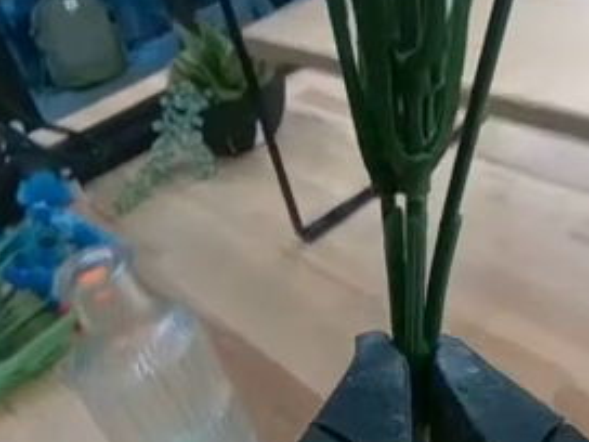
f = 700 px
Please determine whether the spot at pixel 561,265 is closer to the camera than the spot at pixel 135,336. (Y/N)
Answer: N
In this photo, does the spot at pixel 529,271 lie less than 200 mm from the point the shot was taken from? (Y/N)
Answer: N
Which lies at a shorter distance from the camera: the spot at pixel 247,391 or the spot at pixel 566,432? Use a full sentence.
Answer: Of the two, the spot at pixel 247,391 and the spot at pixel 566,432, the one nearest the camera is the spot at pixel 566,432.
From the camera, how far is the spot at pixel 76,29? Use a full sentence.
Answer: Seen from the camera, the spot at pixel 76,29 lies at a depth of 3393 mm.
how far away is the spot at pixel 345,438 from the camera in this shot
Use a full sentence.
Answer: The z-distance from the camera to the spot at pixel 345,438 is 71 mm.
